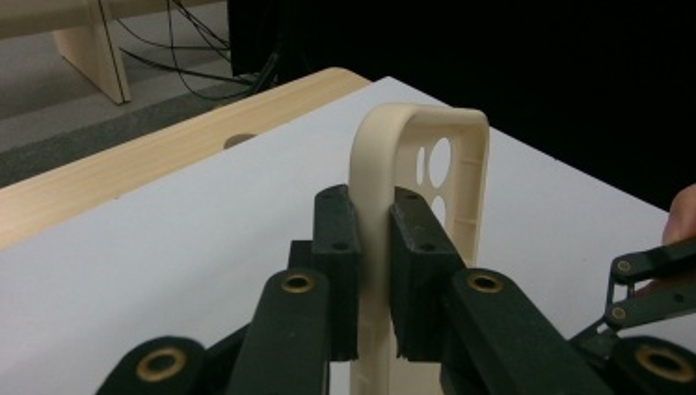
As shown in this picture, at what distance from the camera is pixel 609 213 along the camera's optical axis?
0.42 meters

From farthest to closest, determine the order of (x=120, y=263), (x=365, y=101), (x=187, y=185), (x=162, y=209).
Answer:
1. (x=365, y=101)
2. (x=187, y=185)
3. (x=162, y=209)
4. (x=120, y=263)

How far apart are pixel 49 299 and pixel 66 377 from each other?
0.06 meters

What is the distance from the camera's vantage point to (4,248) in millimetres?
291

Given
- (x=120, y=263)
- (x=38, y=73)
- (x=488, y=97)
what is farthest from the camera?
(x=38, y=73)

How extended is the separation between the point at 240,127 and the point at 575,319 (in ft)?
1.28

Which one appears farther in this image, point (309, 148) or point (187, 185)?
point (309, 148)

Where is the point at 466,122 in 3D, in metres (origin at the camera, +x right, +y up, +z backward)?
(0.046, 0.029, -0.158)

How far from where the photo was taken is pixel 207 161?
39.7cm

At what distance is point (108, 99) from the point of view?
5.240ft

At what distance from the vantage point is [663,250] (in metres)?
0.19

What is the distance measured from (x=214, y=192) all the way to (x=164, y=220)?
2.03 inches

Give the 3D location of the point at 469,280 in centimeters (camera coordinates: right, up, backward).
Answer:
(2.2, -1.5, -7.3)

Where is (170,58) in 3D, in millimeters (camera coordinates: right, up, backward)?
(-854, 667, -1893)

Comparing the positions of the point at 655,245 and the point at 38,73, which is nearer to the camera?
the point at 655,245

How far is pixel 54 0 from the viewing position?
124.7 centimetres

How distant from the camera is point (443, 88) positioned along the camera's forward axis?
1141 millimetres

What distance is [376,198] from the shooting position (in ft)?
0.32

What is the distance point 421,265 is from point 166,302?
255 millimetres

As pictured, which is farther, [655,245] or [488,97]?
[488,97]

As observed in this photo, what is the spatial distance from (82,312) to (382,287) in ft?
0.84

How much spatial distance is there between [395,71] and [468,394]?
4.061ft

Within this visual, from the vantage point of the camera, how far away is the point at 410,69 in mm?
1191
